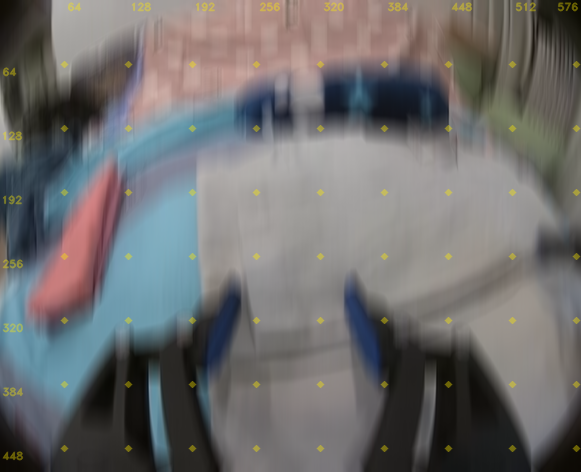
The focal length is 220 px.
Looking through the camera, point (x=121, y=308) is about 126 millimeters away.
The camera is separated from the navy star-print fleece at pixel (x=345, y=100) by 265 millimeters.
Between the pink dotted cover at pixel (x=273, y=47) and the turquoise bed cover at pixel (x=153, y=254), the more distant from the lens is the pink dotted cover.
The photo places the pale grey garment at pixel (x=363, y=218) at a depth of 151 millimeters.
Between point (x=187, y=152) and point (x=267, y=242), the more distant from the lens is point (x=187, y=152).
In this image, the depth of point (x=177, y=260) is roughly 142 millimeters.
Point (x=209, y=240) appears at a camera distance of 132 millimeters.
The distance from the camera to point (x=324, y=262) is 126 millimeters.
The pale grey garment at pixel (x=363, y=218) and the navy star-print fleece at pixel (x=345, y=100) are 207 millimeters apart.
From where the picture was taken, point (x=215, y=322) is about 80 millimeters away.
